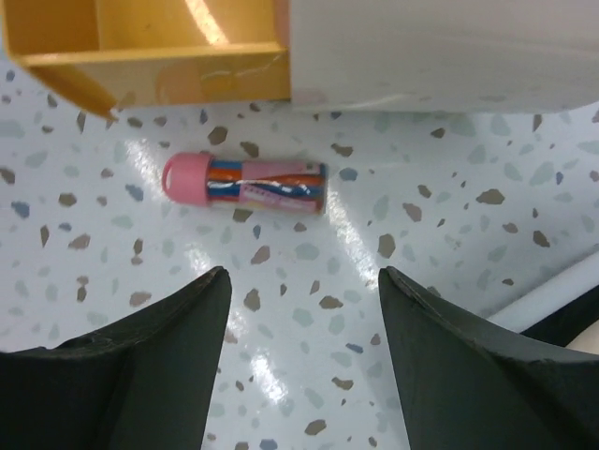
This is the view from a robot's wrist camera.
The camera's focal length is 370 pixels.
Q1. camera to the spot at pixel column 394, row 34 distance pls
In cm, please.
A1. 14.1 centimetres.

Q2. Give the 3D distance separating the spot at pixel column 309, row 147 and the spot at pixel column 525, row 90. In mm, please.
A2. 175 millimetres.

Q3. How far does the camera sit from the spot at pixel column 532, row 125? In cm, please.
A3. 32.4 centimetres.

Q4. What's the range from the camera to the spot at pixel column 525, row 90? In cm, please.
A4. 18.9 centimetres.

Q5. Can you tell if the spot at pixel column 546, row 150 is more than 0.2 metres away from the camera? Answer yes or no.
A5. Yes.

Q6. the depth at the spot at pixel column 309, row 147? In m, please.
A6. 0.324 metres.

